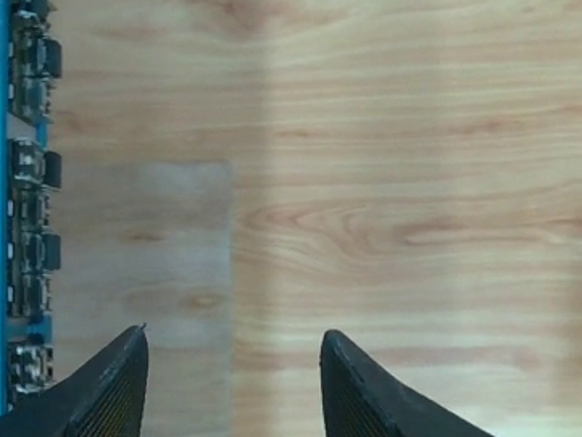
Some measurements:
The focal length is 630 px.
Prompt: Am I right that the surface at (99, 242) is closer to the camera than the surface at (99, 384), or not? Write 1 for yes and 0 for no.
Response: 0

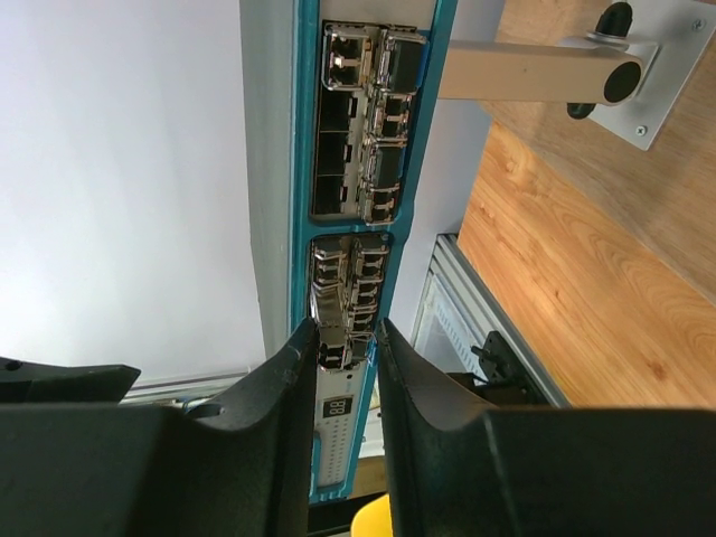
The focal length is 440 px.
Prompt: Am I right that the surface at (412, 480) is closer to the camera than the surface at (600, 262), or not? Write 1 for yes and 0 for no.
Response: 1

